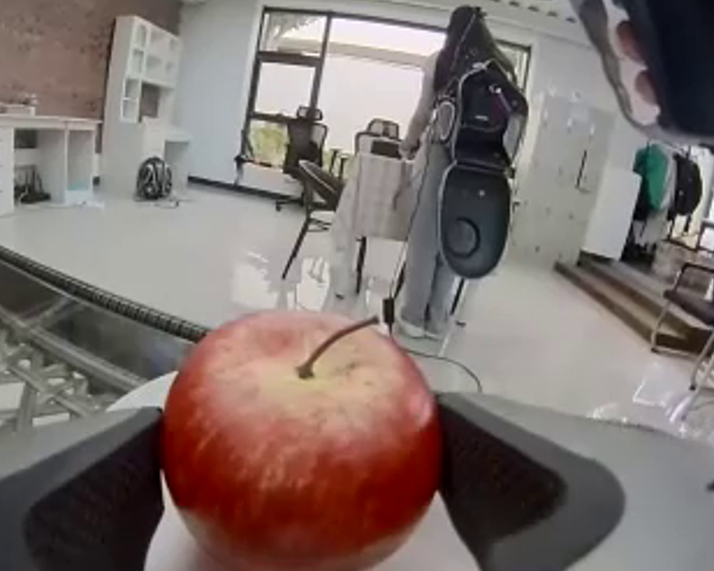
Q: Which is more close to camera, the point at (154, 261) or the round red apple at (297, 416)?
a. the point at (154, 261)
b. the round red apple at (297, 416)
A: b
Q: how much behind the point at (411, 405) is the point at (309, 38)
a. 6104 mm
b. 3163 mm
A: b
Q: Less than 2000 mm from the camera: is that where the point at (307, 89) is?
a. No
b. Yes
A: a
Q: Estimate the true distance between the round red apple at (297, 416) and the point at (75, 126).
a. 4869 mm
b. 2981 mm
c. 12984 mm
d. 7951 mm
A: b
